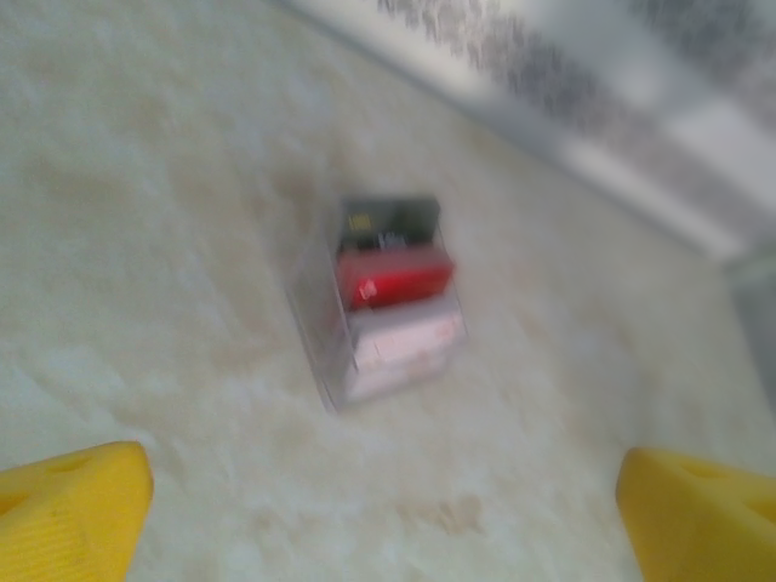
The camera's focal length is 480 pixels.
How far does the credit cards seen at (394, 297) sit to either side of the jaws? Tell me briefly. Probably 0.3 inches to the right.
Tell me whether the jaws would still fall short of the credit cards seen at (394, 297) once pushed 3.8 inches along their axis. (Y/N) Y
